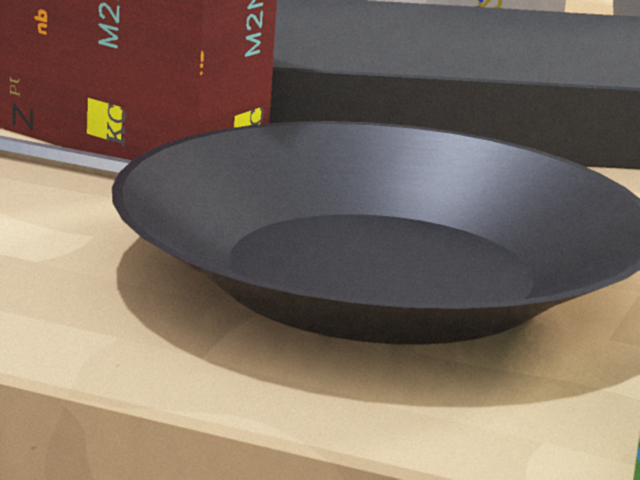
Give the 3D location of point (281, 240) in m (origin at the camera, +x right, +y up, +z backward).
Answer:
(-0.011, 0.000, -0.558)

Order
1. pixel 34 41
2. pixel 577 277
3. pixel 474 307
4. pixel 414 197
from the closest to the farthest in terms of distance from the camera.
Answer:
1. pixel 474 307
2. pixel 577 277
3. pixel 414 197
4. pixel 34 41

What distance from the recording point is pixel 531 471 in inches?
17.30

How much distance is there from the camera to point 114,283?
0.529 m

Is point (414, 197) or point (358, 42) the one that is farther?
point (358, 42)

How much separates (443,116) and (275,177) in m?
0.087

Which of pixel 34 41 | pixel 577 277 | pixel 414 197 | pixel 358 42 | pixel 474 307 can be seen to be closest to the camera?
pixel 474 307

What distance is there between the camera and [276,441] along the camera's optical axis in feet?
1.463

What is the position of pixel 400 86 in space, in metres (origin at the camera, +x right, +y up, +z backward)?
(0.027, 0.051, -0.645)

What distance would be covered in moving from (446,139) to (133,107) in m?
0.101

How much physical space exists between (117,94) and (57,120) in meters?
0.029

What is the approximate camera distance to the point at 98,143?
62.8 cm

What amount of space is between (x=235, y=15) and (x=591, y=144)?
13.5cm

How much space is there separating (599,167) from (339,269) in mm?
153

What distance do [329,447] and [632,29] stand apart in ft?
1.090

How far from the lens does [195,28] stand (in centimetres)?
59.3

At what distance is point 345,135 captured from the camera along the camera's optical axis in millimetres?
603

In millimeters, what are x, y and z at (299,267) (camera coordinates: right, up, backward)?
(-6, -8, -539)

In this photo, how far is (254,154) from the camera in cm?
58.8

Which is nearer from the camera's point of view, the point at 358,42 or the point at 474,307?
the point at 474,307

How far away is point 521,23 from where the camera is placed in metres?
0.724

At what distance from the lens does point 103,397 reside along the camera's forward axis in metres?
0.461

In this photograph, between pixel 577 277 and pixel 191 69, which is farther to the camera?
pixel 191 69
